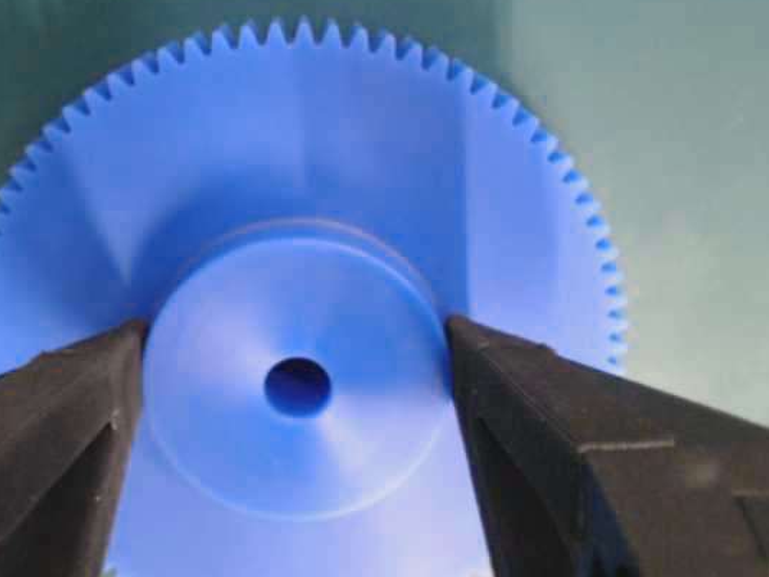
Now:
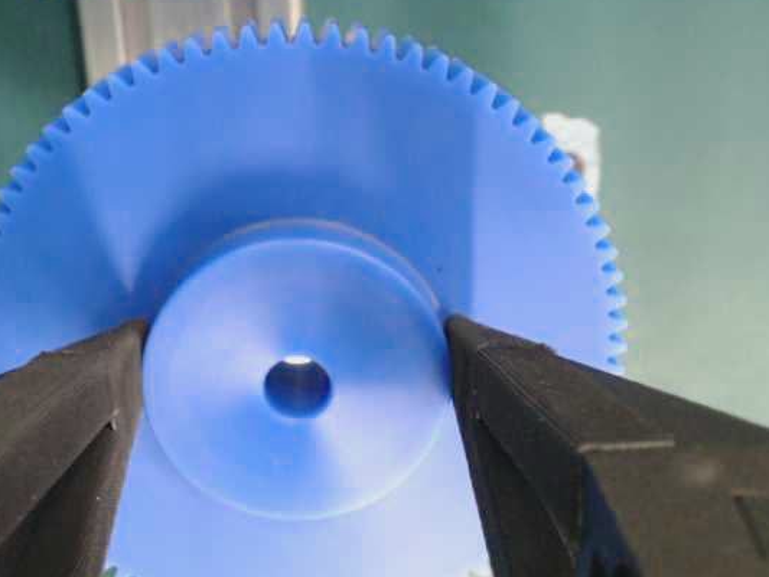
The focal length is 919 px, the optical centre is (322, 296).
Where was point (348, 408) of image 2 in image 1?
moved
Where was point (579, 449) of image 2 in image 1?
on the gripper
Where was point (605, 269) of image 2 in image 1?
moved
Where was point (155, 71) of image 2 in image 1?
moved
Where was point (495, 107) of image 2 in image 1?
moved
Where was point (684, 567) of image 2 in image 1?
on the gripper
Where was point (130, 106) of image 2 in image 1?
moved
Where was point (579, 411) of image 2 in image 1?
on the gripper
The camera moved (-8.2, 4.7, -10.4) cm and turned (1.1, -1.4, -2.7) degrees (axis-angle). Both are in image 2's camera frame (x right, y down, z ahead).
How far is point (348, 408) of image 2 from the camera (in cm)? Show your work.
In image 1: it moved, so can't triangulate
Depth by eye ≈ 15.8 cm
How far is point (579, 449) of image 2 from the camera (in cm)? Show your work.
In image 1: it moves with the camera, so can't triangulate
Depth by eye ≈ 9.9 cm
